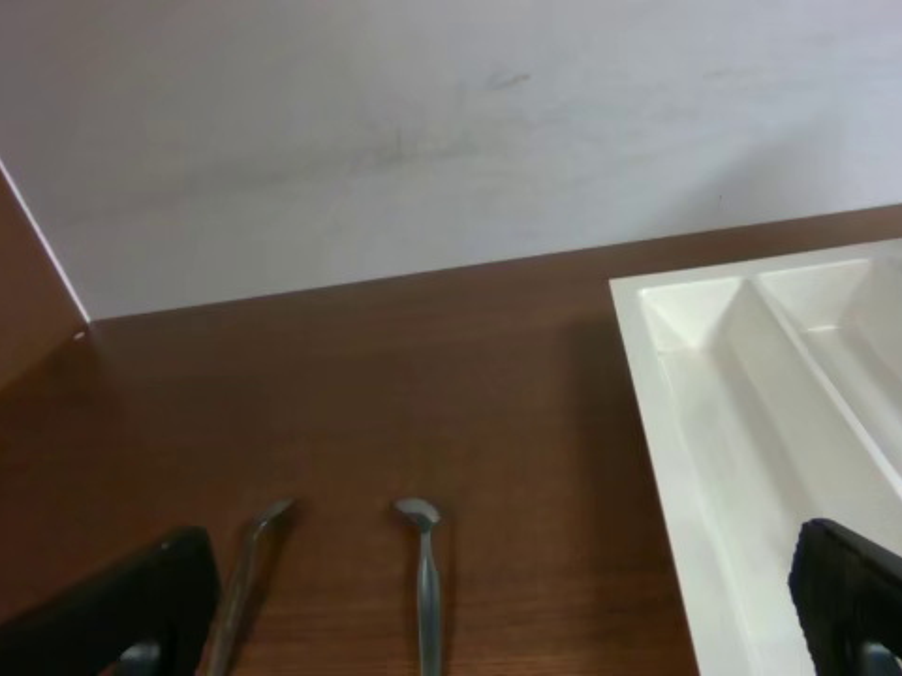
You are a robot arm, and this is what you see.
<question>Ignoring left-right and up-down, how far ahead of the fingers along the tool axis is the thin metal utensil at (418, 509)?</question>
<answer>around 18.7 centimetres</answer>
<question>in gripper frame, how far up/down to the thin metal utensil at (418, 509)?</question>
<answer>down by 15.8 centimetres</answer>
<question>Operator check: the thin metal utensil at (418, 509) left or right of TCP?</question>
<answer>left</answer>
